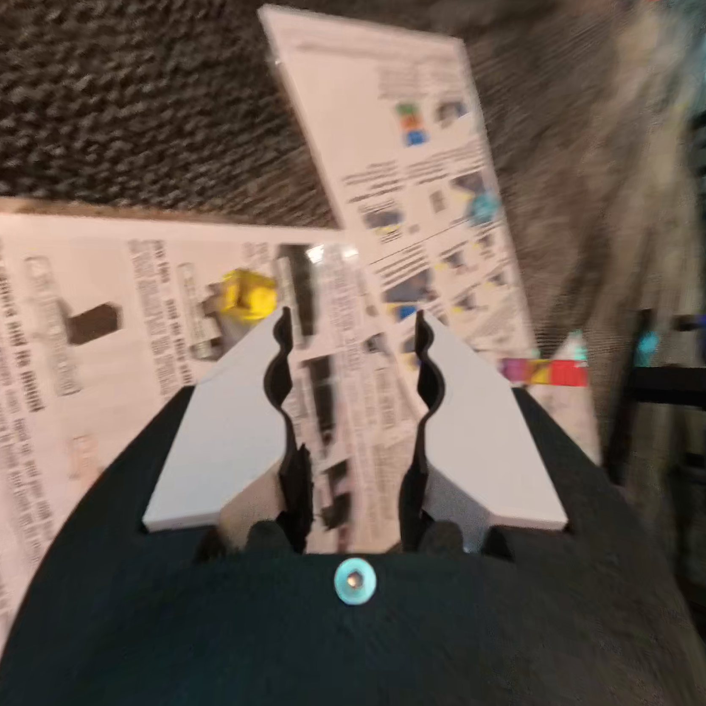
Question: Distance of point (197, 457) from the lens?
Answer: Roughly 2.9 in.

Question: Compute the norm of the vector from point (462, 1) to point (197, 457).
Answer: Roughly 23.3 in.

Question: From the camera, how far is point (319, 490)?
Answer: Roughly 10.4 in.

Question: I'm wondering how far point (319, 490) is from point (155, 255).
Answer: Roughly 7.7 in.

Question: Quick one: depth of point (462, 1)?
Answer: Roughly 16.3 in.

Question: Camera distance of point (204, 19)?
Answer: Roughly 8.5 in.

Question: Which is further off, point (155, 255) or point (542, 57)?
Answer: Point (542, 57).

